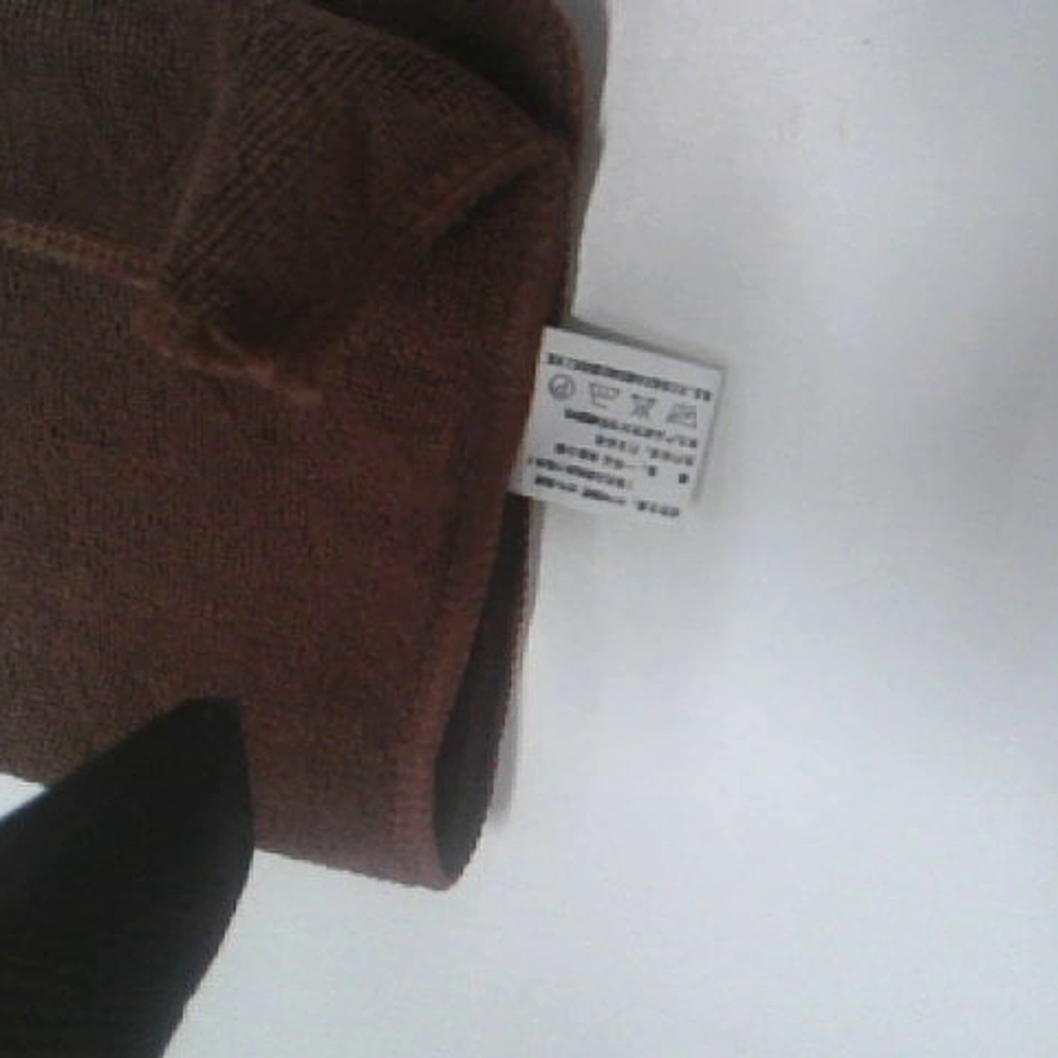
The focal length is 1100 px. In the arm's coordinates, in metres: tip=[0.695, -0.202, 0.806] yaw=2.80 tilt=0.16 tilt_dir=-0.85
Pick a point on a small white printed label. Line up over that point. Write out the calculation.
Small white printed label: pixel (622, 417)
Spot straight below the gripper: (707, 582)
Error right in the picture ~ -0.012 m
Error up in the picture ~ 0.029 m
Picture right, in the arm's axes = (cos(yaw), sin(yaw)) = (cos(2.80), sin(2.80)) = (-0.942, 0.335)
Picture up, in the arm's axes = (-sin(yaw), cos(yaw)) = (-0.335, -0.942)
Move = error right * picture right + error up * picture up = -0.012 * (-0.942, 0.335) + 0.029 * (-0.335, -0.942) = (0.002, -0.031) m
Goal = tip + move = (0.695, -0.202) + (0.002, -0.031) = (0.697, -0.233) m
Distance to move = sqrt(0.002**2 + (-0.031)**2) = 0.031 m
Lined up already (within 0.02 m)? 0.031 >= 0.02, so no
